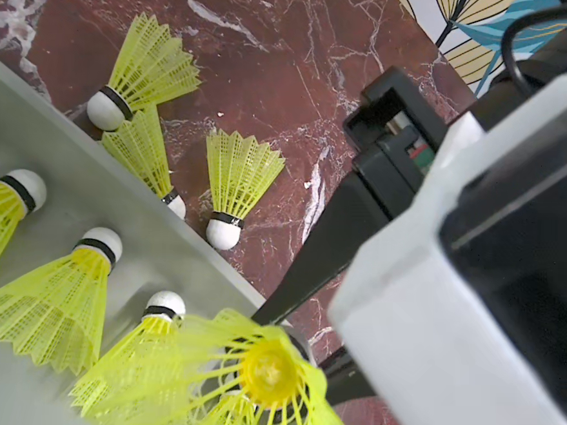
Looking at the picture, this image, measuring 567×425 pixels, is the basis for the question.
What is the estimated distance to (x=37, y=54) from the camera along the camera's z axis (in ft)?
1.038

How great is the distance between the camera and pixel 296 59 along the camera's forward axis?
46.3 cm

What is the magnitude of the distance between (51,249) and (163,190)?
3.08 inches

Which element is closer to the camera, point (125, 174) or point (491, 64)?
point (125, 174)

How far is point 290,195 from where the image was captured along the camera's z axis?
40.0cm

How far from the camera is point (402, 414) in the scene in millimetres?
63

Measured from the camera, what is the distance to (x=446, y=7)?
648mm

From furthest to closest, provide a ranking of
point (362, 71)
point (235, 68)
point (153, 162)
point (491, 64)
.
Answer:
point (491, 64) → point (362, 71) → point (235, 68) → point (153, 162)

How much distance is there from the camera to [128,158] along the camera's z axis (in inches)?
11.02

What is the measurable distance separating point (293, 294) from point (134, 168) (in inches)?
7.01

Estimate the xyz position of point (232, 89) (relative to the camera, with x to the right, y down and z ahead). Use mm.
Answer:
(-47, -106, 402)

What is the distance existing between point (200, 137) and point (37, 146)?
13.3 centimetres

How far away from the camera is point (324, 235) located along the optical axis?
0.460ft

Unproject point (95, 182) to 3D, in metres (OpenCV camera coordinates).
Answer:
(-0.113, -0.017, 0.264)

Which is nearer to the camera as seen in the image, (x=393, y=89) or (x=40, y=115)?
(x=393, y=89)

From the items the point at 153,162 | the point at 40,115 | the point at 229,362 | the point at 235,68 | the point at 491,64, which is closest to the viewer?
the point at 229,362

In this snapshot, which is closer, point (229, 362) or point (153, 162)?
point (229, 362)

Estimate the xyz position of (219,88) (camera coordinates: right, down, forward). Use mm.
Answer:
(-57, -105, 395)

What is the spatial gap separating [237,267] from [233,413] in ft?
0.735

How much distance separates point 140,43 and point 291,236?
0.187m

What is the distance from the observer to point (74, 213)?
0.941 feet

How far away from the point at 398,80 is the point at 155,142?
19.8 centimetres

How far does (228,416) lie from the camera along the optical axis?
123 mm
